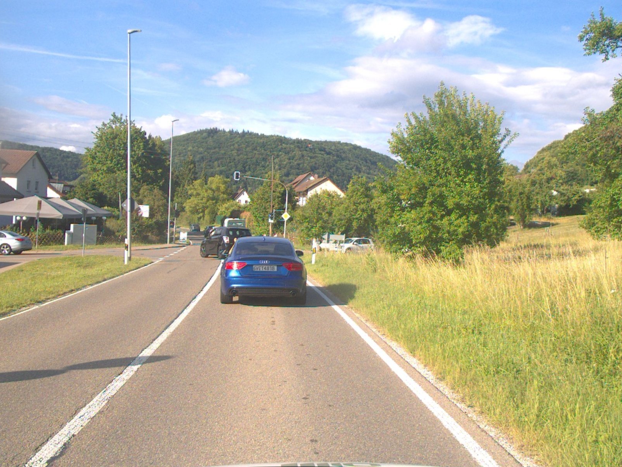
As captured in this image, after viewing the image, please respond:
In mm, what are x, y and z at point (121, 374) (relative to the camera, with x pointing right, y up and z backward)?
(-2011, -1432, -6639)

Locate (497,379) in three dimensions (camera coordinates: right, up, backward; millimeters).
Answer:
(1870, -1390, -6330)

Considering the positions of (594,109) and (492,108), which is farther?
(492,108)

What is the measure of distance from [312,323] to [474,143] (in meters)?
14.8

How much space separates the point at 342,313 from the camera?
473 inches

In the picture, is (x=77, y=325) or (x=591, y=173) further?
(x=591, y=173)

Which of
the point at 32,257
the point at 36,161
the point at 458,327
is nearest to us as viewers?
the point at 458,327

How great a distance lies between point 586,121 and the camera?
20743mm

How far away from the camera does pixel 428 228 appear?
22.1m

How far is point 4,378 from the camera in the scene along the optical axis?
6359 mm

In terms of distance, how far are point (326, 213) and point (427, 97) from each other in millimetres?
37913

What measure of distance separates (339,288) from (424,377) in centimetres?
938

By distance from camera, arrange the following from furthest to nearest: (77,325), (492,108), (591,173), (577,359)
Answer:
(492,108) → (591,173) → (77,325) → (577,359)

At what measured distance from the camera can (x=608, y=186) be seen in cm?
1912

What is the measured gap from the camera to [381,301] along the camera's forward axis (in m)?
12.6

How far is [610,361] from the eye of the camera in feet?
23.3

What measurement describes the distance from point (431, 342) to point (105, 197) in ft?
232

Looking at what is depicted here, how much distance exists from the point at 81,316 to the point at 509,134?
687 inches

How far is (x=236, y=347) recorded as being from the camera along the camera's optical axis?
8266mm

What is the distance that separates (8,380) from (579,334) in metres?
6.73

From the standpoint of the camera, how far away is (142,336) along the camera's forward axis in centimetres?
887

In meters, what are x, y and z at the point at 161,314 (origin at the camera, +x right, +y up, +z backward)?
(-2.74, -1.40, -11.41)

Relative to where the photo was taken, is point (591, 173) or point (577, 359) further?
point (591, 173)
